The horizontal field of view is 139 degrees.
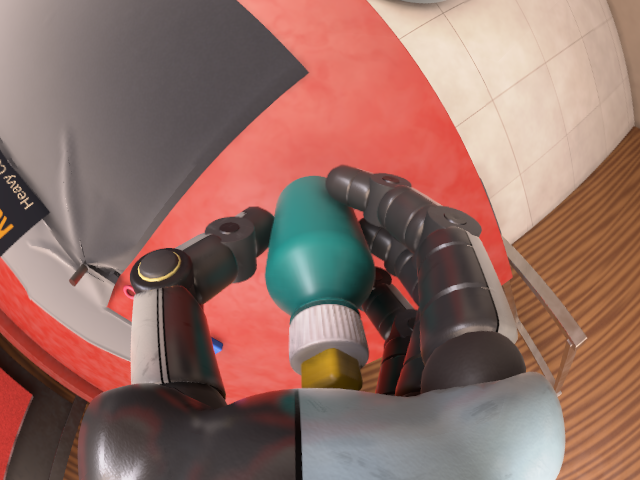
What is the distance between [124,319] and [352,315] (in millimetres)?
579

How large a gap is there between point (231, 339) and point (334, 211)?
0.449 m

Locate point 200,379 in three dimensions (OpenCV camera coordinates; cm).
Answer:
(-3.3, 3.9, 6.2)

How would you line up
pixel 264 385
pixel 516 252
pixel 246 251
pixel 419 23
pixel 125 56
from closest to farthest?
1. pixel 246 251
2. pixel 125 56
3. pixel 516 252
4. pixel 264 385
5. pixel 419 23

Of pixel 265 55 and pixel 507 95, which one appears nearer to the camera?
pixel 265 55

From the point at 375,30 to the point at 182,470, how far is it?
0.330 metres

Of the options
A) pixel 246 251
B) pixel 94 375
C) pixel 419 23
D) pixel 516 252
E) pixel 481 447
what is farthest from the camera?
pixel 419 23

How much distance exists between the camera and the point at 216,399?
0.198ft

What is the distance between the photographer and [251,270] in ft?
0.438

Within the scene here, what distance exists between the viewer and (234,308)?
428 millimetres

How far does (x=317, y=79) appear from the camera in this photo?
248mm

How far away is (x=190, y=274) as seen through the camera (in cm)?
9.6

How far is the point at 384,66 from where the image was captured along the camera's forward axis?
0.241 m

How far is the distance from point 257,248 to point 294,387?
0.598 meters

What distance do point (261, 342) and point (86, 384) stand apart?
0.980 meters

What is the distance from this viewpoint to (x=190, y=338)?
7.2 centimetres

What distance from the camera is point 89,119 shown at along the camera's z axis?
23.4 cm

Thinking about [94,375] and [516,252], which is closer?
[516,252]

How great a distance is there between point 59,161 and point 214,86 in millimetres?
294

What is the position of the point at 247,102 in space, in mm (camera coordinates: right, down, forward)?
(-79, -150, 254)

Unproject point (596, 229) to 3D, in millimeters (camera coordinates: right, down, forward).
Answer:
(1590, -60, 918)

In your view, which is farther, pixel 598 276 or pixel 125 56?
pixel 598 276

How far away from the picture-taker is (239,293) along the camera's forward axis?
40.9cm
